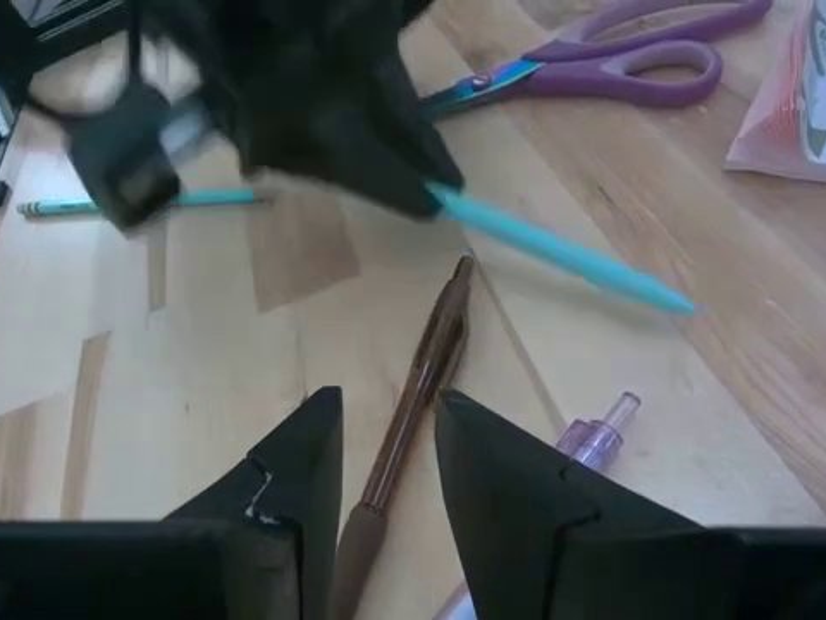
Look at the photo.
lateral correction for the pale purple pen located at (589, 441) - Right
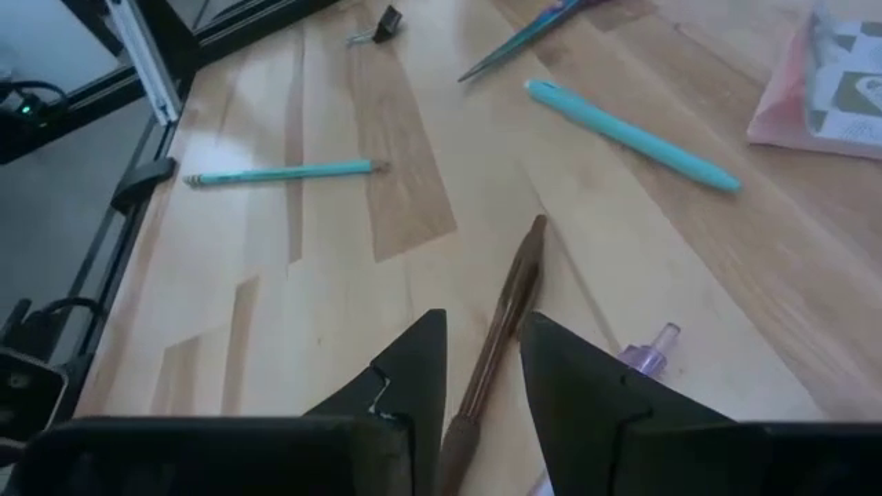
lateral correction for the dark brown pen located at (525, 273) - Right
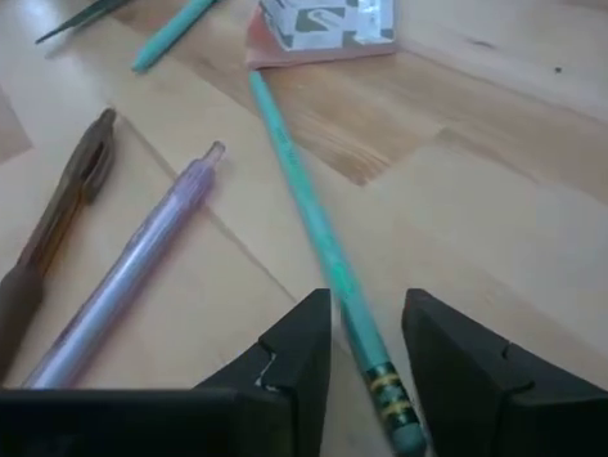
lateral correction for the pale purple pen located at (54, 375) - Left
